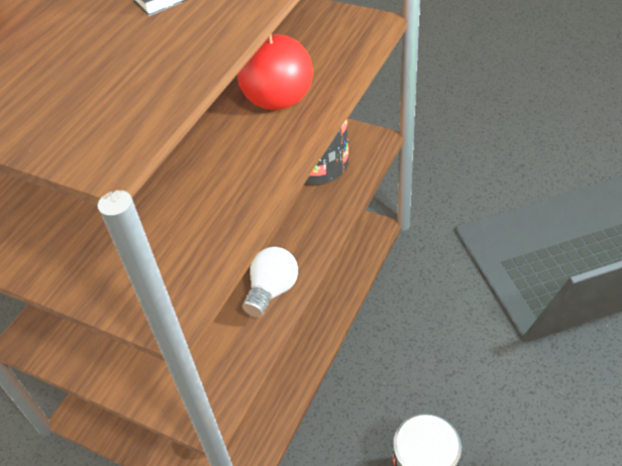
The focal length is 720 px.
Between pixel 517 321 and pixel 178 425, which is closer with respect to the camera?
pixel 178 425

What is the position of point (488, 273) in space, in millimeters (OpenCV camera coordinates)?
(260, 60, 1064)

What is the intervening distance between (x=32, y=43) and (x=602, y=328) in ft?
2.665

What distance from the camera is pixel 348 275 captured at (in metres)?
1.084

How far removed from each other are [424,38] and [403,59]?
610mm

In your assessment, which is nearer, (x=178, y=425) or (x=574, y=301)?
(x=178, y=425)

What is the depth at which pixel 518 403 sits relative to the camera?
94.0 cm

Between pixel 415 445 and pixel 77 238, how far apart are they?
42.3cm

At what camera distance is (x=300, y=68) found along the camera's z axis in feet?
2.379

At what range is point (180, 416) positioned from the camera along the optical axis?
74.8 centimetres

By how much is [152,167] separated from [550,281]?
2.442ft

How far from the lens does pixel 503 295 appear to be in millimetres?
1038

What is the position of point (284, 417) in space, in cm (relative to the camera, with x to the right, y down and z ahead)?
(-3.5, 24.0, 94.1)

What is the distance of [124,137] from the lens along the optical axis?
1.550 ft

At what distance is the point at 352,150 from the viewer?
3.249 feet

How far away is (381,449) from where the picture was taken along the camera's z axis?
913mm
